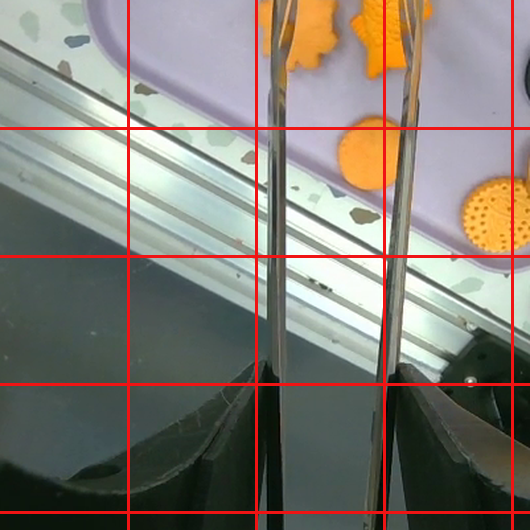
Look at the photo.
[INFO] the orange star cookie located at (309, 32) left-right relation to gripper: left
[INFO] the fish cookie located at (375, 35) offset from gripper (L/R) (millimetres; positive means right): 21
